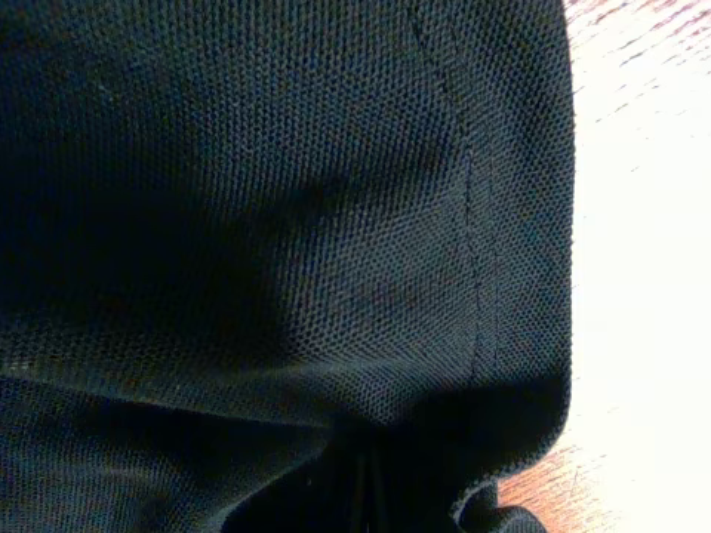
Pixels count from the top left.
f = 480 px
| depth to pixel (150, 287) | 7.7 cm |
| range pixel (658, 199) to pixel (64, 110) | 9.5 cm |
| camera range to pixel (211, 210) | 7.4 cm |
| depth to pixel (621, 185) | 7.9 cm |
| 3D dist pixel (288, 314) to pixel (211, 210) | 2.0 cm |
